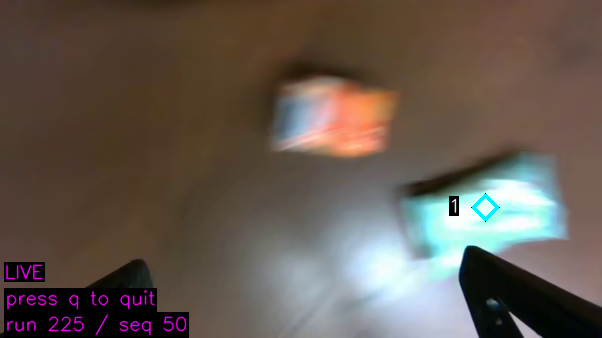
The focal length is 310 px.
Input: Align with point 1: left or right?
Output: right
